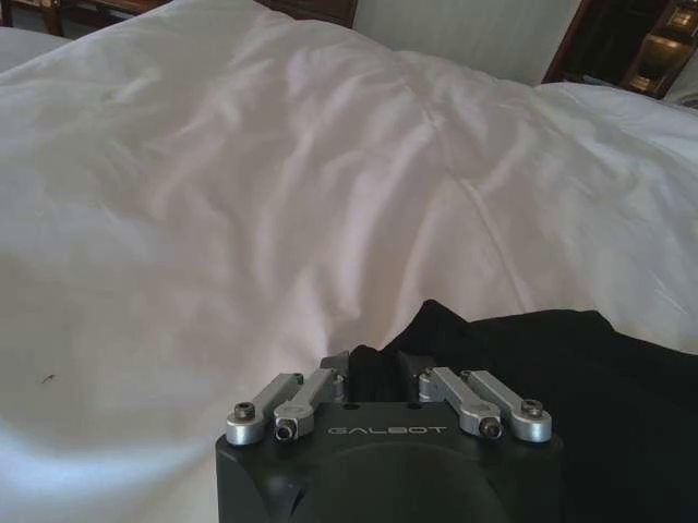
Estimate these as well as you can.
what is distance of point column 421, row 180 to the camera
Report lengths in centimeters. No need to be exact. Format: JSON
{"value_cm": 45}
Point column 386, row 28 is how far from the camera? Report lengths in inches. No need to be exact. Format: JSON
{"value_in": 114}
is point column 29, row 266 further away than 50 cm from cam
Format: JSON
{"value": false}
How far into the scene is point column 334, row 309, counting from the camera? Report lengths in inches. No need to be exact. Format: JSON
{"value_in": 11}
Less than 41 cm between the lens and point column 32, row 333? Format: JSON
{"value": true}
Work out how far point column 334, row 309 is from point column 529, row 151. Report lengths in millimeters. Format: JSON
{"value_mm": 534}
